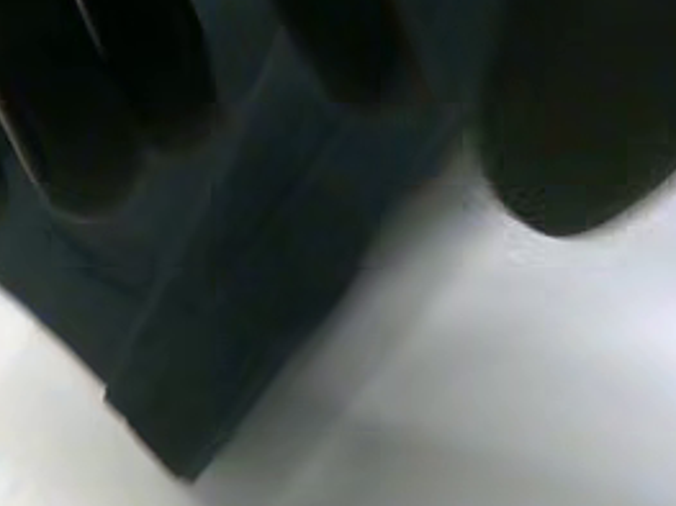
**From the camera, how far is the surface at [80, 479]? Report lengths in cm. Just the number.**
28.6

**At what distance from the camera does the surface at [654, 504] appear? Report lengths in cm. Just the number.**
22.1

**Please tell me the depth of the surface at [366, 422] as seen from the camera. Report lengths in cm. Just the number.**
25.8

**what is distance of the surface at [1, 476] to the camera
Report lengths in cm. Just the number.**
29.9

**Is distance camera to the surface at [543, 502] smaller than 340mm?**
Yes.

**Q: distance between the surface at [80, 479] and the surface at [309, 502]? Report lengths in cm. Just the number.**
7.4

